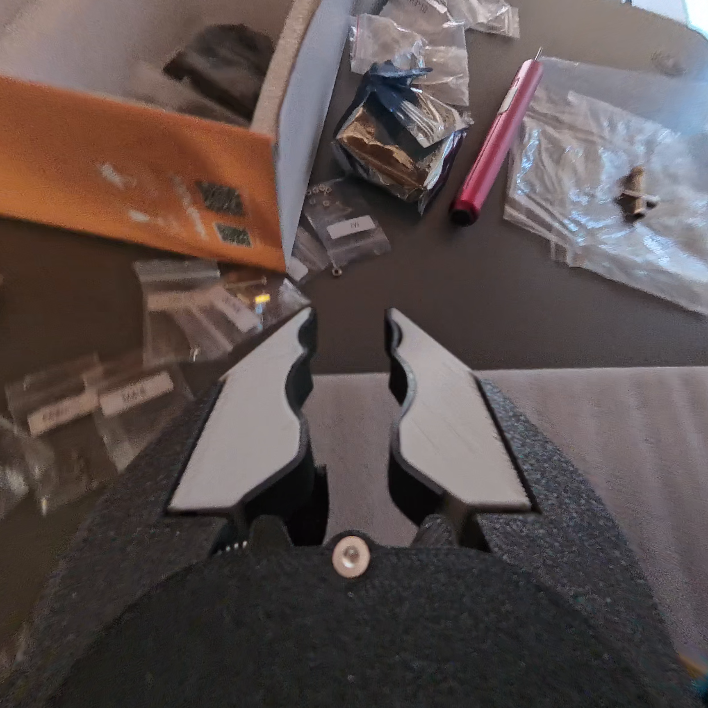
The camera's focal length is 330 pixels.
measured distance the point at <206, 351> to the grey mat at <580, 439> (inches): 8
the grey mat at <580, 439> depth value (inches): 7
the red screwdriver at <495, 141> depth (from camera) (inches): 9
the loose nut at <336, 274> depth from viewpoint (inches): 8
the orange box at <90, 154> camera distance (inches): 5
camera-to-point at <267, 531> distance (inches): 2
